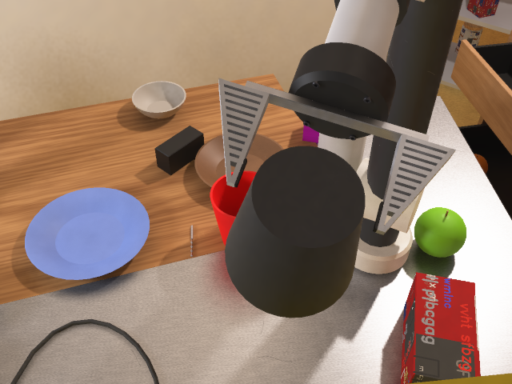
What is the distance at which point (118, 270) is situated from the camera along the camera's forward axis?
74.9cm

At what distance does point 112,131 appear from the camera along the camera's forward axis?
3.127 ft

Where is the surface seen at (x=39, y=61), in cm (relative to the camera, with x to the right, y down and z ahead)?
(-49.0, -29.6, 128.9)

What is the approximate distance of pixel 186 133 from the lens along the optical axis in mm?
889

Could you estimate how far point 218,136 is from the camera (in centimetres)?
91.1

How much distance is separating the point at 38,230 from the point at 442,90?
1899 mm

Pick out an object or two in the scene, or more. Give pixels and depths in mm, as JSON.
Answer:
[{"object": "bowl", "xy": [159, 98], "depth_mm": 1010}, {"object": "block", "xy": [179, 150], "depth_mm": 863}]

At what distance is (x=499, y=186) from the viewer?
151.0cm

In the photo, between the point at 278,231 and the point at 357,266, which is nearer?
the point at 278,231

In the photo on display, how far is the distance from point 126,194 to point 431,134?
51.0 centimetres

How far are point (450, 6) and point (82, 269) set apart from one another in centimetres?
53.2

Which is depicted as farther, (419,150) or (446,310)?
(446,310)

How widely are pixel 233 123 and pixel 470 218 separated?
0.565 m

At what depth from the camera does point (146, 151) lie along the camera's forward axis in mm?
918

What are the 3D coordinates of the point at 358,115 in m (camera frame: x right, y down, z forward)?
(0.067, -0.050, 0.376)

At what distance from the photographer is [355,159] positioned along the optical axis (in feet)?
2.525

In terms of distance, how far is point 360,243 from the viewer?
0.741m

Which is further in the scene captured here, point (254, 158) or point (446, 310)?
point (254, 158)
